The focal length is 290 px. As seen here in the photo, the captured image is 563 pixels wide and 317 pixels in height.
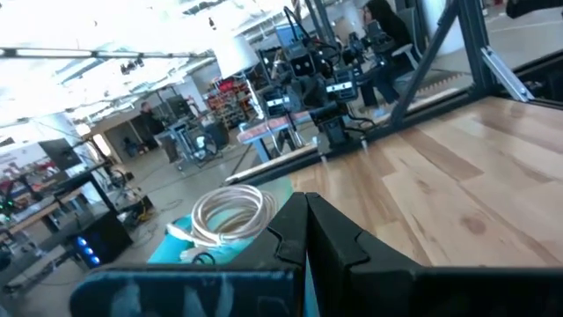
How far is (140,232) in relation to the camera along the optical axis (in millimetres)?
3629

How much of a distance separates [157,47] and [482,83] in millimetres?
4856

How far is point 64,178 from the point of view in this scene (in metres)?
3.447

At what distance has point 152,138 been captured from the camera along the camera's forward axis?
5.000 meters

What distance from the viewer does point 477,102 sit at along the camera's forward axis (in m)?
0.677

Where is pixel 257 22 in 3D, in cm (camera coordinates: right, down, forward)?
(-42.4, -220.6, 452.0)

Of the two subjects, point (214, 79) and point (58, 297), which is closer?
point (58, 297)

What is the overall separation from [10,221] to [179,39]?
3289 mm

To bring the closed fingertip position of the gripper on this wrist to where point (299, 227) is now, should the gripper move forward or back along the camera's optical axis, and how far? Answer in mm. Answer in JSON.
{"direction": "back", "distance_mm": 34}

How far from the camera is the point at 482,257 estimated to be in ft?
0.972

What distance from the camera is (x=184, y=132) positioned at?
16.563ft

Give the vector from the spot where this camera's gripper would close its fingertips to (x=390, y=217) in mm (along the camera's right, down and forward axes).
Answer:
(148, 66, 313)

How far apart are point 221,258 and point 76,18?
464.1 cm

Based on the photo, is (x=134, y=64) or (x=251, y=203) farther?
(x=134, y=64)

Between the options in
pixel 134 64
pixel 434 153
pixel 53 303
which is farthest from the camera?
pixel 134 64

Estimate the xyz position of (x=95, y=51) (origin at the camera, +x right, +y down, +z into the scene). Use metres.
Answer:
(-2.672, -1.551, 3.996)

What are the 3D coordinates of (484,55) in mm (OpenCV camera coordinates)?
(455, -240, 639)

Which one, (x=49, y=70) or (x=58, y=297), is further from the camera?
(x=49, y=70)

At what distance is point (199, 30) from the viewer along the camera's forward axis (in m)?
4.542

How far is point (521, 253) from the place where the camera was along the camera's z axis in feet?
0.926

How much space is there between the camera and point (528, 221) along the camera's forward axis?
1.026 ft

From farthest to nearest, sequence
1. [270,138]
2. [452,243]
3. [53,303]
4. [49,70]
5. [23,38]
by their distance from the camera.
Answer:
[49,70], [23,38], [53,303], [270,138], [452,243]

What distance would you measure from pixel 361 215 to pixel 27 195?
384.7cm

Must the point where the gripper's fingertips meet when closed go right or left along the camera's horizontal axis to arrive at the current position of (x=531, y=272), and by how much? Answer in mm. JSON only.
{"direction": "right", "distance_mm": 20}

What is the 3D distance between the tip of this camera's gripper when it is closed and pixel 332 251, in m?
0.040

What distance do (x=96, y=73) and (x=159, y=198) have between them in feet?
7.262

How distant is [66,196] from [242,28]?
11.111 feet
